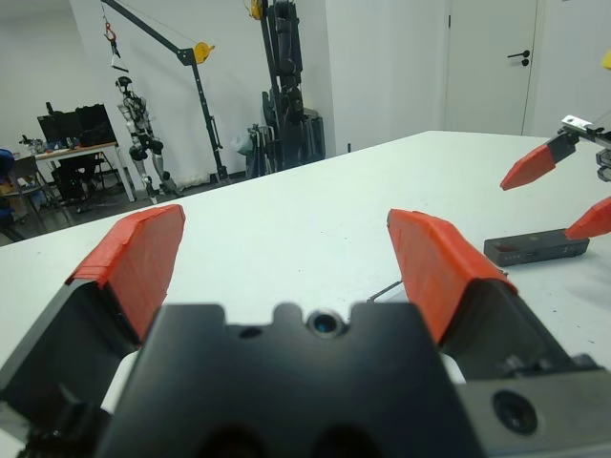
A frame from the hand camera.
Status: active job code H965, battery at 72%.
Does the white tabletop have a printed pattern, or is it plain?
The white tabletop is plain, with no printed pattern.

Distance from camera to the point at (x=71, y=200) minus distance to the point at (x=424, y=59): what is it?
That's about 2.0 ft.

From where this photo was taken, how far away is the small humanoid at (x=135, y=125)?
The small humanoid at (x=135, y=125) sits about 6.8 ft away.

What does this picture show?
It shows a gripper with two red-tipped fingers over a white table, with another red-tipped gripper and a dark oblong object on the right, and a humanoid robot near a hoist in the room behind.

Depth of the point at (x=211, y=203) from the viewer?
Approximately 1.8 ft.

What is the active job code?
H965

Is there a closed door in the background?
Yes, there is a closed white door with a dark handle at the back.

